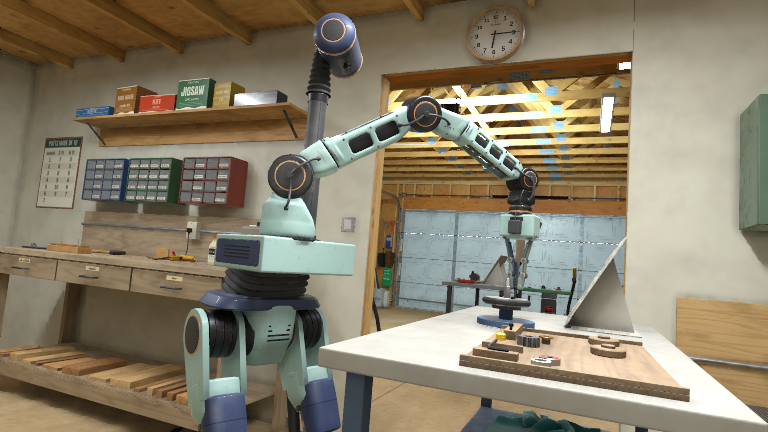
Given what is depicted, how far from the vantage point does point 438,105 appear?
117.7 cm

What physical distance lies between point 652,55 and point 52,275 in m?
3.429

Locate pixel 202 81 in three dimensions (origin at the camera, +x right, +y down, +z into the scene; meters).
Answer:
(-1.149, -0.852, 3.012)

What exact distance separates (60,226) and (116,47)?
1.469 metres

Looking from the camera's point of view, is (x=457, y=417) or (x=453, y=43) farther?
(x=457, y=417)

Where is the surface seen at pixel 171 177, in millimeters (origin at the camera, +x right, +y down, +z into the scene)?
(-1403, -254, 3141)

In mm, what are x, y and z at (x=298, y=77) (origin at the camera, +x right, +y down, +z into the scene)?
(-540, -875, 3004)

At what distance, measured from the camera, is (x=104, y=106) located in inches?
132.35

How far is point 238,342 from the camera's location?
1073 mm

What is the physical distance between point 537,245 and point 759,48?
752.6 centimetres

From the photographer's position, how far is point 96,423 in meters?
2.592

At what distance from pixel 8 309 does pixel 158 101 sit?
2321 millimetres

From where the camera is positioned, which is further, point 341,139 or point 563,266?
point 563,266

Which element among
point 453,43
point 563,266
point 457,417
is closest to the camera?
point 453,43

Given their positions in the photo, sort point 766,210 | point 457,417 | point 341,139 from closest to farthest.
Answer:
1. point 341,139
2. point 766,210
3. point 457,417

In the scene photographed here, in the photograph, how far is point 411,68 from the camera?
2.696 meters

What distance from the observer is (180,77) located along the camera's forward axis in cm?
342.0

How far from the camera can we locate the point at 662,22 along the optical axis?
7.248ft

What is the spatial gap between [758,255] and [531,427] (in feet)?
4.263

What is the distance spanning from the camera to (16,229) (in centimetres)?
398.4

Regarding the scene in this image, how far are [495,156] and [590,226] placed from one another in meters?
8.520

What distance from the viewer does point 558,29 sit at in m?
2.395

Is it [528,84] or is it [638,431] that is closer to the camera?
[638,431]
